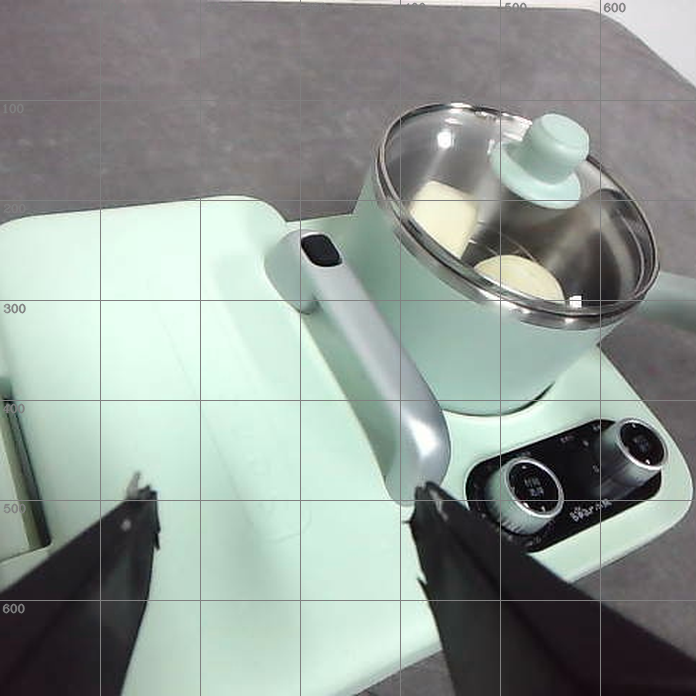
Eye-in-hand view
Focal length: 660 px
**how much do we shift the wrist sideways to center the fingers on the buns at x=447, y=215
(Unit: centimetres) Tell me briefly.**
From here, 8.7 centimeters to the right.

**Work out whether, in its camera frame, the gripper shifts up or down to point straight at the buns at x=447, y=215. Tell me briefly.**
Up, in its own frame.

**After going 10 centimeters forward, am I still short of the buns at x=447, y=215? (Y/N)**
Y

